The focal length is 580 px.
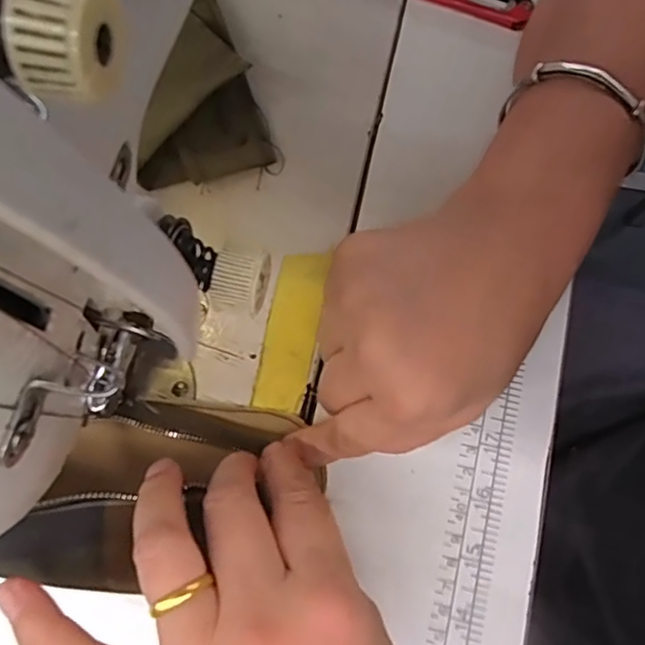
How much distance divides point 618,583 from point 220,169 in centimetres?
36.1

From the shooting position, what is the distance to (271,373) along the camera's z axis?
27.5cm

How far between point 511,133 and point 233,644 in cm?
21.9

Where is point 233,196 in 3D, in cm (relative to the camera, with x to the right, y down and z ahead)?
(-4.5, -6.3, 29.3)

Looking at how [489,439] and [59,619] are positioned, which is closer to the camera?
[59,619]

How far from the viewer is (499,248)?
21.4cm

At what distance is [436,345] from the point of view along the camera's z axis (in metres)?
0.203

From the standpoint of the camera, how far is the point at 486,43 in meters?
0.318

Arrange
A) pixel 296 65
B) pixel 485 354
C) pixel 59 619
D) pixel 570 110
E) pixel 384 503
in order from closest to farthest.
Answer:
pixel 59 619, pixel 485 354, pixel 570 110, pixel 384 503, pixel 296 65

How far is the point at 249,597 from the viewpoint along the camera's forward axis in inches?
6.84

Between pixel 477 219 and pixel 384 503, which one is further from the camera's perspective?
pixel 384 503

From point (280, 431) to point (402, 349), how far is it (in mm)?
91

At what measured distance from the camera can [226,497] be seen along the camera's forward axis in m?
0.199

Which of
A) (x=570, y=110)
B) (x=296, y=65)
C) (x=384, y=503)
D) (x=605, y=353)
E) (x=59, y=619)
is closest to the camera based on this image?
(x=59, y=619)

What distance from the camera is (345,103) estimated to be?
30.7 cm

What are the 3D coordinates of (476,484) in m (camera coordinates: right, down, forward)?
(0.070, 0.074, 0.262)

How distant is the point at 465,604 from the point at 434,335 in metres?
0.129

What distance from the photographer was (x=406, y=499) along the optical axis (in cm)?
26.1

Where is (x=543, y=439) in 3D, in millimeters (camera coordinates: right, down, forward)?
(103, 55, 266)

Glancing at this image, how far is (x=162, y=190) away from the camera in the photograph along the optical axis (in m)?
0.293

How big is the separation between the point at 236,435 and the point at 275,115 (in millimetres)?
166

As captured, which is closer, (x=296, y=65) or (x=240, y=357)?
(x=240, y=357)

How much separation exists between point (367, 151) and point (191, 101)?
92mm
